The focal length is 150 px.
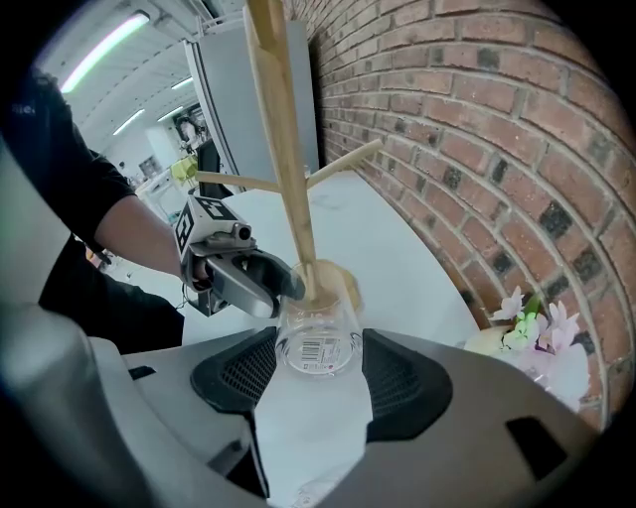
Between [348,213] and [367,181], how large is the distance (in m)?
0.22

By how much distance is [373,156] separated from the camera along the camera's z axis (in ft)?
1.46

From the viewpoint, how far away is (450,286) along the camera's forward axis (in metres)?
0.26

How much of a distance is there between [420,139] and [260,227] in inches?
18.58

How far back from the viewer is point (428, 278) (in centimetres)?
28.3

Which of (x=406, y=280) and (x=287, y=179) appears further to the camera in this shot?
(x=406, y=280)

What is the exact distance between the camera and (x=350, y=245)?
355 mm

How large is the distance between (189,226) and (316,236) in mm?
281

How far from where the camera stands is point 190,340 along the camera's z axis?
0.23 meters

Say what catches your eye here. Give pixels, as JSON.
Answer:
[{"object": "cup", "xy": [318, 342]}]

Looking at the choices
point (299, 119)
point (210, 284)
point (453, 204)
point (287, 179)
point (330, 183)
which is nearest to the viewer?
point (287, 179)

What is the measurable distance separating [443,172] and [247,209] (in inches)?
22.28

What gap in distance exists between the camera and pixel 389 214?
1.361 feet

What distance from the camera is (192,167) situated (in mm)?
2187

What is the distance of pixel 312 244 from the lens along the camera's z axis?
0.16m

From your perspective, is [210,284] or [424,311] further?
[424,311]

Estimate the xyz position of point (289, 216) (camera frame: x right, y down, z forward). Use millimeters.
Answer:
(-25, -34, 129)

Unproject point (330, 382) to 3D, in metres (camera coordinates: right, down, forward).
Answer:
(0.019, 0.197, 0.191)
